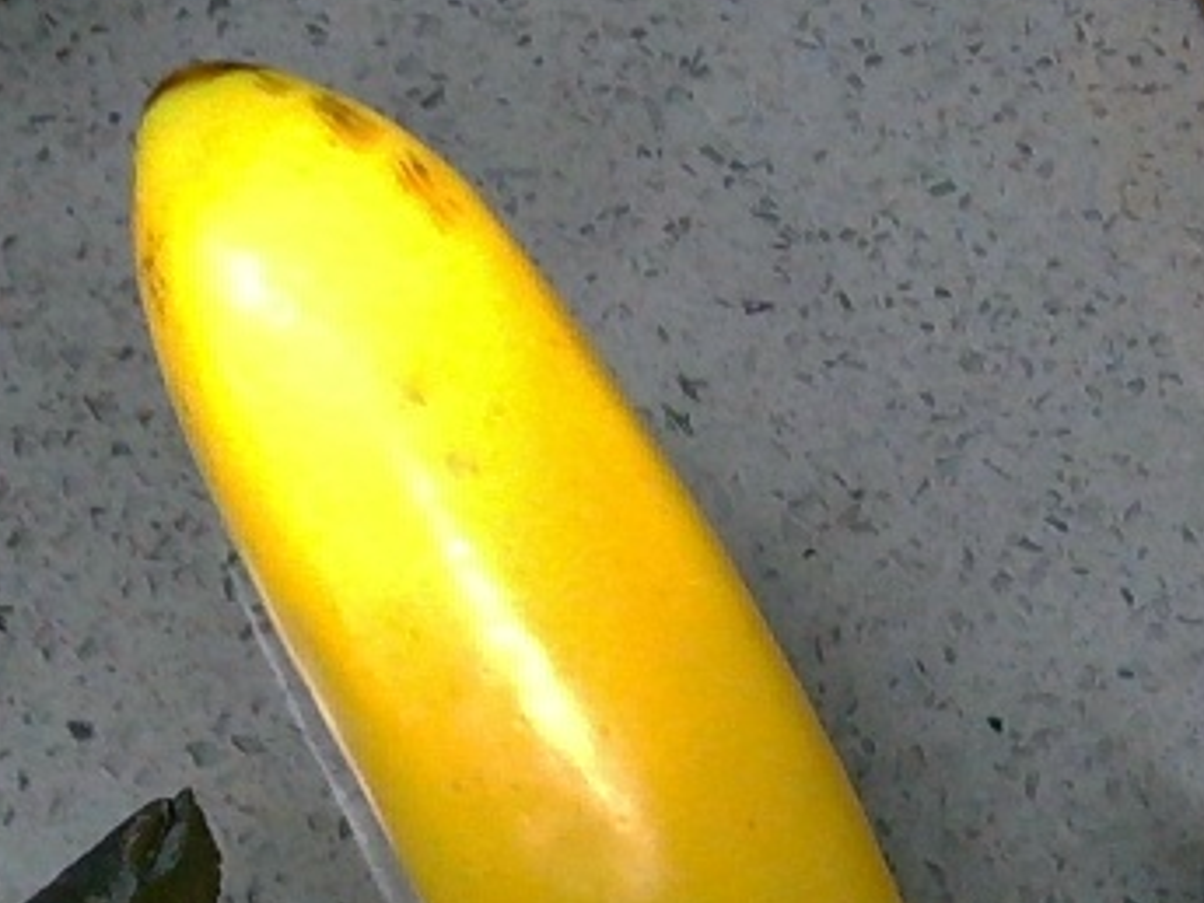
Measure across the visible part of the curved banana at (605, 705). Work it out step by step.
Actual size: about 3.6 cm
Opposite edges: (372, 798), (773, 639)
Size in the image = sqrt((773 - 372)^2 + (798 - 639)^2) = 431 px
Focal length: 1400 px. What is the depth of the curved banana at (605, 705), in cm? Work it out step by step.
Depth = focal length * actual size / size in the image = 1400 * 3.6 / 431 = 11.7 cm
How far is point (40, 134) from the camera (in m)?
0.151
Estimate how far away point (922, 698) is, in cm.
15.3
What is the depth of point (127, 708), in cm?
13.7
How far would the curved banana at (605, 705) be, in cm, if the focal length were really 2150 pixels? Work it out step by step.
Depth = focal length * actual size / size in the image = 2150 * 3.6 / 431 = 18.0 cm
